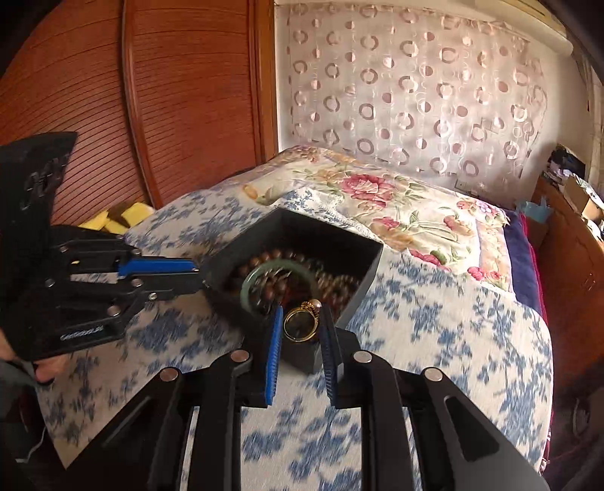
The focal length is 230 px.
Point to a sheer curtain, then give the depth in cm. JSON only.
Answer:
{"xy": [415, 83], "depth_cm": 126.0}

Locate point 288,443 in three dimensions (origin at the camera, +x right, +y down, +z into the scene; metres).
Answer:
(-0.009, 0.141, 0.132)

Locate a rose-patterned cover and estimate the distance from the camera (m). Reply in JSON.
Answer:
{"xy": [396, 204], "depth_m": 0.947}

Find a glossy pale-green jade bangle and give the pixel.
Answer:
[277, 277]

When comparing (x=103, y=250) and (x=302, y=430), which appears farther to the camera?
(x=302, y=430)

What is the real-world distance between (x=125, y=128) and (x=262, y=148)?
0.847m

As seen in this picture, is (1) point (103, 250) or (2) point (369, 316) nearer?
(1) point (103, 250)

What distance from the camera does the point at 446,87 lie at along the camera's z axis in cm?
114.3

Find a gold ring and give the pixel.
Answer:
(299, 321)

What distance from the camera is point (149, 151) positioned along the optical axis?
0.701m

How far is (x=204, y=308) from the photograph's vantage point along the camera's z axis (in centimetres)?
22.8

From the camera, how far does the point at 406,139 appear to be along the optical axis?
5.269 feet

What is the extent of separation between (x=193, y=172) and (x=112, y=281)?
83.3cm

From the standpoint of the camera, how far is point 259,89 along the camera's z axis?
1043 millimetres

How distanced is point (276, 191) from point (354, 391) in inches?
38.08

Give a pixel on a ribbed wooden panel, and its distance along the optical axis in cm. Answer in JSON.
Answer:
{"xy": [181, 94], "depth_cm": 70.0}

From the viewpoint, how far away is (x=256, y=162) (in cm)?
130.3

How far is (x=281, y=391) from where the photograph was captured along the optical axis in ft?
0.546

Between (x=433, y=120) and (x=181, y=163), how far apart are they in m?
1.772

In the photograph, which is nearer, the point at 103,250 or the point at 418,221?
the point at 103,250

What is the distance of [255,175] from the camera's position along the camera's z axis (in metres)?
1.035

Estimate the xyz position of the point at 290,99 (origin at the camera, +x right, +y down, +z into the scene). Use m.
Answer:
(-0.097, -1.483, 1.853)
